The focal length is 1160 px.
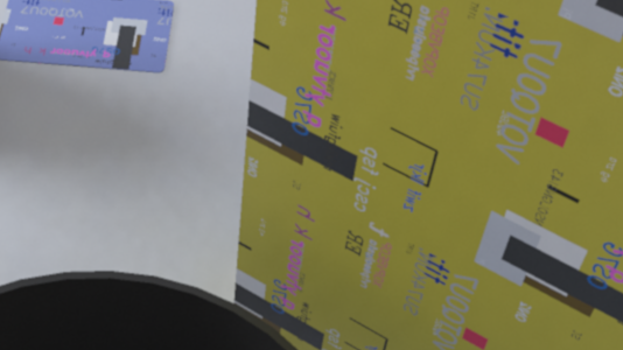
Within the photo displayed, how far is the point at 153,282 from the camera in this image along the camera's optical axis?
0.382 meters

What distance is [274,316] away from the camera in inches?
17.81

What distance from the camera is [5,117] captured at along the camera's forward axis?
55.0cm

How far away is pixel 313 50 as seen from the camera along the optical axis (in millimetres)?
344

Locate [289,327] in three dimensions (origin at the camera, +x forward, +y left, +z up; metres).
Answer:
(0.451, 0.008, -0.059)

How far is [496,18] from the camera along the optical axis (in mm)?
299

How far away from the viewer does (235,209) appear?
0.527 metres

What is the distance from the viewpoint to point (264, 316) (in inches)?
17.98

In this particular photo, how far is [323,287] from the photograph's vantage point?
0.421 meters

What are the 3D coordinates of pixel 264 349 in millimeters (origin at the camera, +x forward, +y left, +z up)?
(381, 16, -57)

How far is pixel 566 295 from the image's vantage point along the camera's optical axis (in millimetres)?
352

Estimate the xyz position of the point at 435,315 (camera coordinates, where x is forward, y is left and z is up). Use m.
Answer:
(0.395, -0.042, -0.048)
